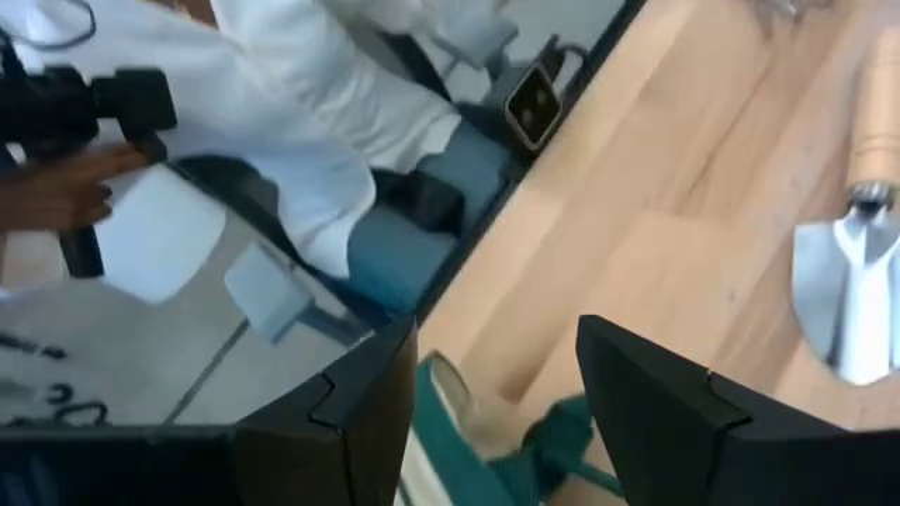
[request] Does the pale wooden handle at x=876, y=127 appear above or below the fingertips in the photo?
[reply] Above.
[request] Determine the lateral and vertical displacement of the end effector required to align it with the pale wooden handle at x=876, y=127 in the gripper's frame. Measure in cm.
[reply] Right: 17.5cm and up: 3.9cm.
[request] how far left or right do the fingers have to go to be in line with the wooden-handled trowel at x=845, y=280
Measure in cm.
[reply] Right: 14.9cm.
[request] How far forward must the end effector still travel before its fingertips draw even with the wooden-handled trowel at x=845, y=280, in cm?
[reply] 7.5cm.
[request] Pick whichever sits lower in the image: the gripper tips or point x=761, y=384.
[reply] Point x=761, y=384.
